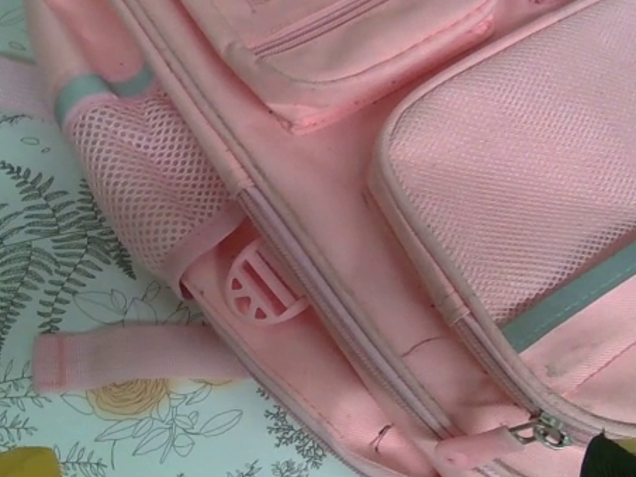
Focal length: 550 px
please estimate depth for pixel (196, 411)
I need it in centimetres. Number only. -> 24.6
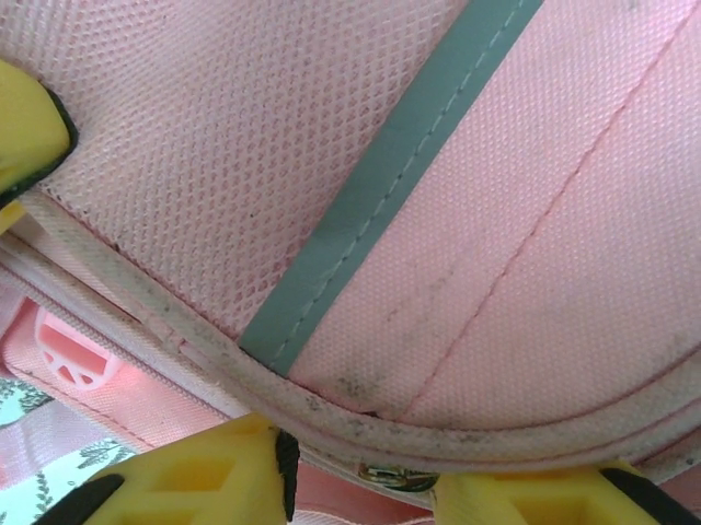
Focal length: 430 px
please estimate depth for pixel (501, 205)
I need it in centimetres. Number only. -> 6.2
